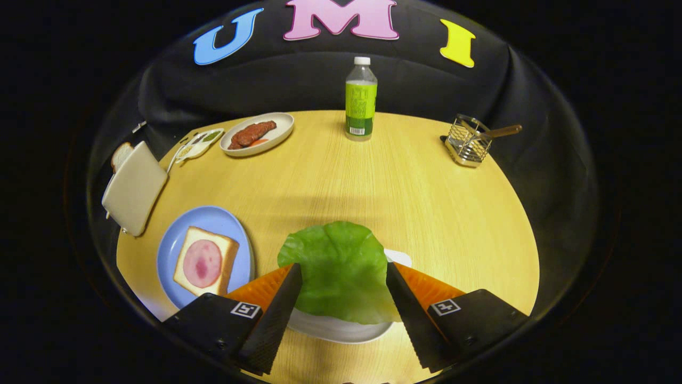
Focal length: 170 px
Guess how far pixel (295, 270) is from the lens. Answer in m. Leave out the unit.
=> 0.125
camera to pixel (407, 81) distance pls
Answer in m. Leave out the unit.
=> 0.427
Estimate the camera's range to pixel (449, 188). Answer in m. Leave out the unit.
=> 0.268
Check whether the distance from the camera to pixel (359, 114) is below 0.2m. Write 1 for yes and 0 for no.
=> 0
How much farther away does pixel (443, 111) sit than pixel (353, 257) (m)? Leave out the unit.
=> 0.362
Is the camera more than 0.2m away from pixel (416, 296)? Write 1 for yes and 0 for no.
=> 0
